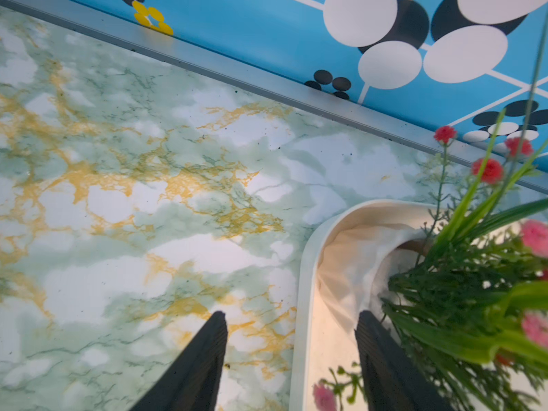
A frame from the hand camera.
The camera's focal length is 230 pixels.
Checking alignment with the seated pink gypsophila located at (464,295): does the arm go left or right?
Pretty sure it's right.

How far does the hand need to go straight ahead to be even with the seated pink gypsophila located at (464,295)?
About 12 millimeters.

